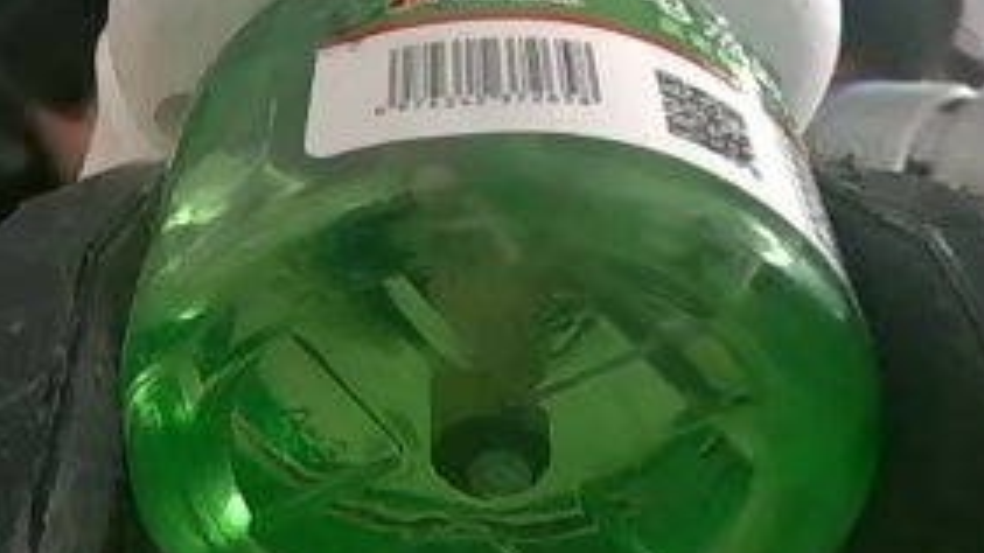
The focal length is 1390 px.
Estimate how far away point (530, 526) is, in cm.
8.3
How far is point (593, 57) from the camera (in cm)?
7.8
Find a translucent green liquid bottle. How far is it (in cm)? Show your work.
Location: (506, 369)
Edge pixels: (131, 333), (844, 285)
Apparent span = sqrt((844 - 131)^2 + (333 - 285)^2) = 715 px
Real span ≈ 3.8 cm
Depth = focal length * real span / apparent span = 1390 * 3.8 / 715 = 7.4 cm
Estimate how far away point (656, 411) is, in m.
0.08
